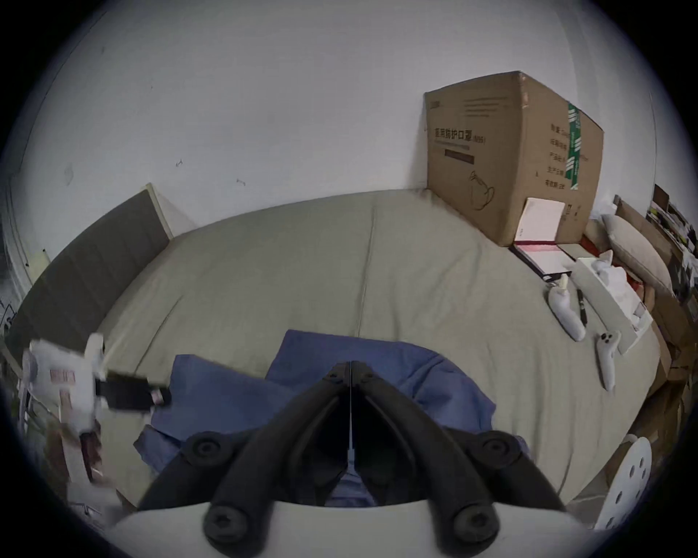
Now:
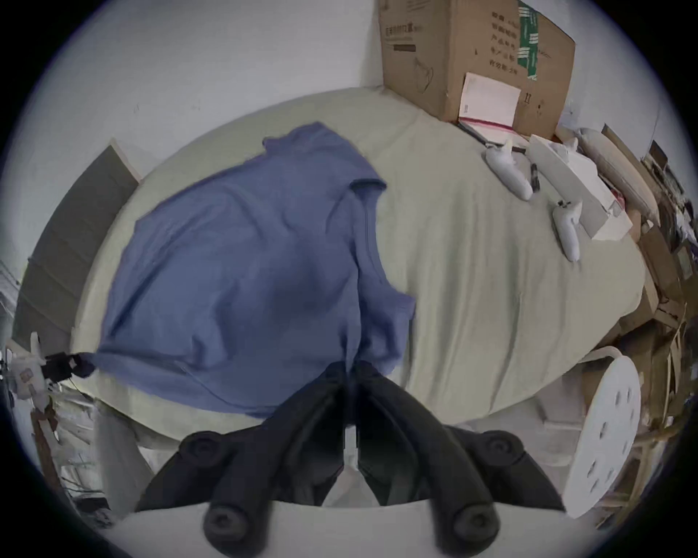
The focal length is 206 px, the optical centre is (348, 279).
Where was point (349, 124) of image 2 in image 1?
[419, 251]
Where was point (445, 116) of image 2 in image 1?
[503, 241]
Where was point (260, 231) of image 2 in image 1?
hidden
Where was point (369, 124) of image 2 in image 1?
[439, 255]
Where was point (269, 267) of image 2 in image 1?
hidden
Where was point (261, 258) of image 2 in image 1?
hidden
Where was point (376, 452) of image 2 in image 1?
on the gripper
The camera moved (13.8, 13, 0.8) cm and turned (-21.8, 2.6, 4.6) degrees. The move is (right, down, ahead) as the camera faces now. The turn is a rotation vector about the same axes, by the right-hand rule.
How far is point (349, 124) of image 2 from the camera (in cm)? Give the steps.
In image 1: (419, 251)
Lens distortion: too large to triangulate
Estimated depth ~ 42.3 cm
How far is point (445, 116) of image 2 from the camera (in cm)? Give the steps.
In image 1: (503, 241)
Lens distortion: too large to triangulate
Estimated depth ~ 40.9 cm
